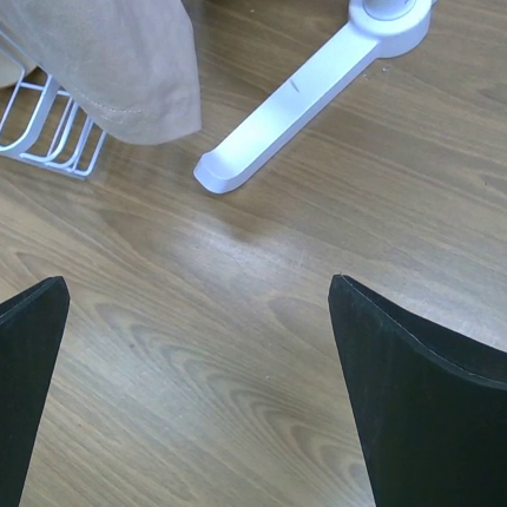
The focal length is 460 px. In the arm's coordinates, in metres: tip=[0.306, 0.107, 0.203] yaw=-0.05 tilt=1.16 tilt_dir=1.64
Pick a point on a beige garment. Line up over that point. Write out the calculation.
Beige garment: pixel (94, 8)
Going straight down, the gripper lands at: (277, 323)
Gap right in the picture ≈ -0.035 m
Gap up in the picture ≈ 0.103 m
Picture right, in the arm's axes = (cos(yaw), sin(yaw)) = (cos(-0.05), sin(-0.05)) = (0.999, -0.050)
Picture up, in the arm's axes = (-sin(yaw), cos(yaw)) = (0.050, 0.999)
Move = gap right * picture right + gap up * picture up = -0.035 * (0.999, -0.050) + 0.103 * (0.050, 0.999) = (-0.030, 0.105) m
Target = tip + move = (0.306, 0.107) + (-0.030, 0.105) = (0.276, 0.212) m
Distance to move = sqrt((-0.030)^2 + 0.105^2) = 0.109 m
Lined up to begin with (within 0.02 m)? 0.109 >= 0.02, so no
